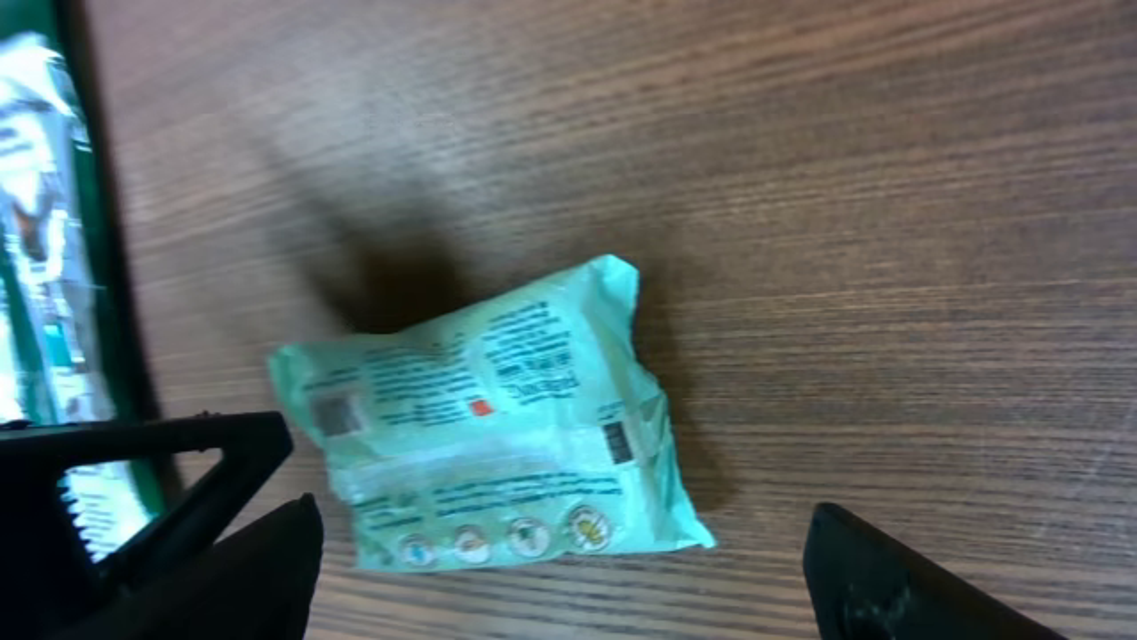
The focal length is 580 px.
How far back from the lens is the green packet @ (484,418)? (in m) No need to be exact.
Its depth is about 0.16 meters.

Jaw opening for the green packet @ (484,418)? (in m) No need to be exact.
Approximately 0.07 meters.

